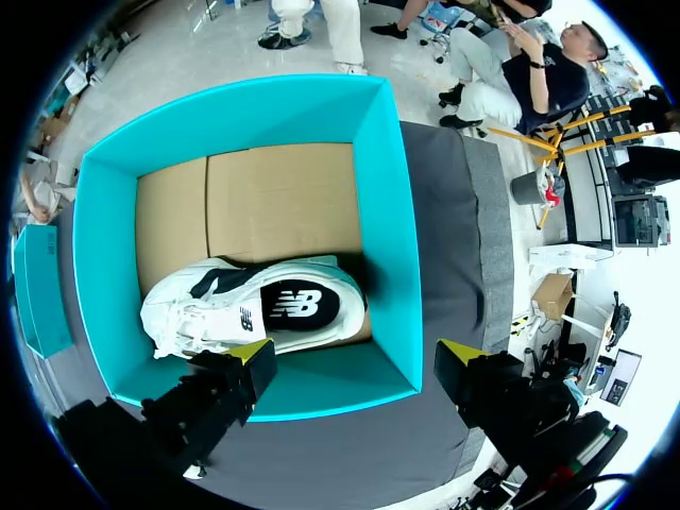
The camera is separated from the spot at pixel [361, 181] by 26.8 centimetres.
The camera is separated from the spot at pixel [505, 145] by 129.0 centimetres.
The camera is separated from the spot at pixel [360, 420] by 31.6 centimetres.
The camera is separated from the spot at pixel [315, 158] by 27.4 centimetres.
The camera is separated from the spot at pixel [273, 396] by 17.7 centimetres.
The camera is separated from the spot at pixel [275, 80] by 13.4 centimetres.
